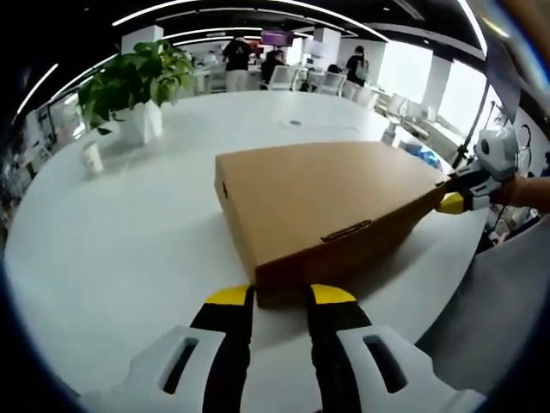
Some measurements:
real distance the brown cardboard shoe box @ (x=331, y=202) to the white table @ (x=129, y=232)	28.6 centimeters.
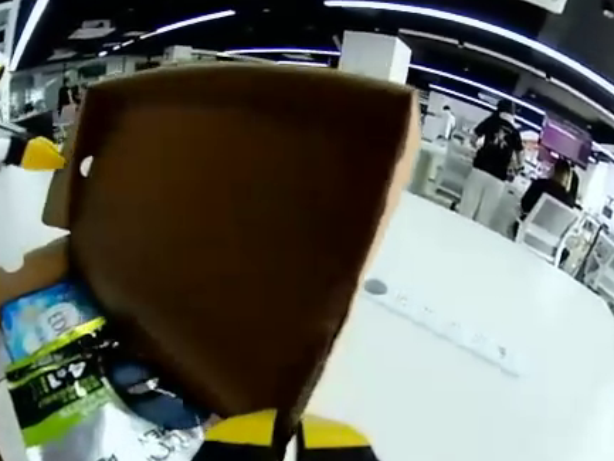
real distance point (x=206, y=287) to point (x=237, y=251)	2.8 centimeters.
